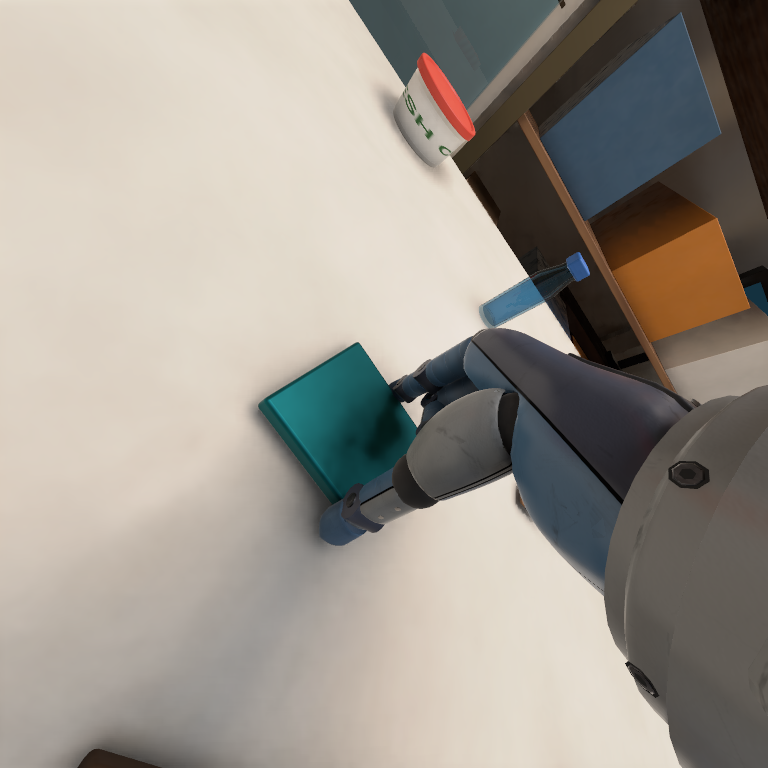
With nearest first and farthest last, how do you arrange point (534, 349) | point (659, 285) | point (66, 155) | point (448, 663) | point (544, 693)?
point (534, 349)
point (66, 155)
point (448, 663)
point (544, 693)
point (659, 285)

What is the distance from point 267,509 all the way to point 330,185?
0.23m

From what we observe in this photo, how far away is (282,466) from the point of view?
12.5 centimetres

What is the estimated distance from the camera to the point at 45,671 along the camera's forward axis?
7.0 centimetres

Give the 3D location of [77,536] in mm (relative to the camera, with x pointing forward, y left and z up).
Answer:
(81, 85, -42)

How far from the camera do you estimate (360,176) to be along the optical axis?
0.852ft

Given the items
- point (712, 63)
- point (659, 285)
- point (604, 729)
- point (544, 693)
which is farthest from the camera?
point (712, 63)

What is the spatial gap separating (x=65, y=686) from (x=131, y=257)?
13.3cm

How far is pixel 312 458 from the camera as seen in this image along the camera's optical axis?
4.83 inches

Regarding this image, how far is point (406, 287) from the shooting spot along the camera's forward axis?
0.806 feet

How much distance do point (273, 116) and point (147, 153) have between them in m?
0.12

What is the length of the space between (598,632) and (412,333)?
0.31 m

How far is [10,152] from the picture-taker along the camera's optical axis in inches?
3.95

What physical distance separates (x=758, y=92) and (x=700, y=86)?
20.56 inches

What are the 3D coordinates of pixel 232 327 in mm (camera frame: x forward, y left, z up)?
(132, 69, 26)

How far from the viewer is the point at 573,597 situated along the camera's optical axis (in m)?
0.25

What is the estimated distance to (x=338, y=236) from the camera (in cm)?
20.8

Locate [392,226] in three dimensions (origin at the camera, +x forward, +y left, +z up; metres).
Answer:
(0.267, -0.008, 0.145)

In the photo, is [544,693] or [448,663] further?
[544,693]

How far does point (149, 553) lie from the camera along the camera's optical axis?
0.09 m

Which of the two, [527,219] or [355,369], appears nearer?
[355,369]

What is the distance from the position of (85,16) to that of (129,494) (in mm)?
221

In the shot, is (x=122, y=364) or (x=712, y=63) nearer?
(x=122, y=364)
